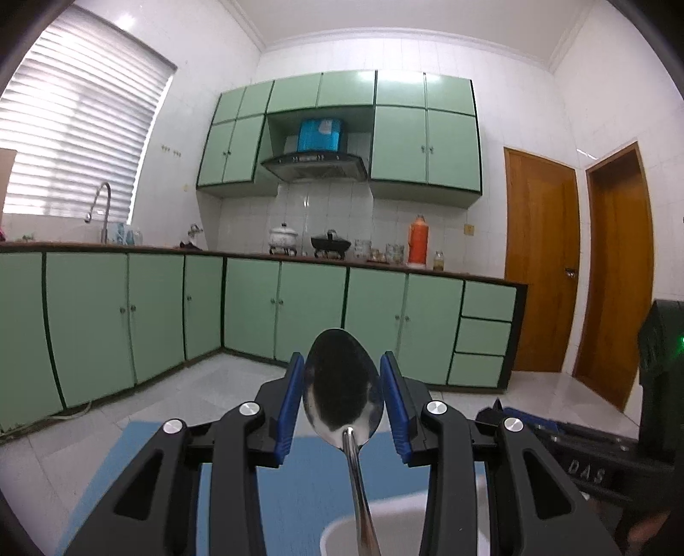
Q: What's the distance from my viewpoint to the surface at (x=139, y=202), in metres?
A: approx. 1.390 metres
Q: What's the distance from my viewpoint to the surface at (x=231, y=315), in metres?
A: approx. 1.834 metres
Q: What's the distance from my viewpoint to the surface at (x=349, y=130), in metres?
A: approx. 2.014 metres
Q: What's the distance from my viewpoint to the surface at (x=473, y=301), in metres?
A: approx. 1.471 metres
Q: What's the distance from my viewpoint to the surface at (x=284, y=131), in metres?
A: approx. 2.087 metres
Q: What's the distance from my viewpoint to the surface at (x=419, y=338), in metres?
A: approx. 1.560 metres
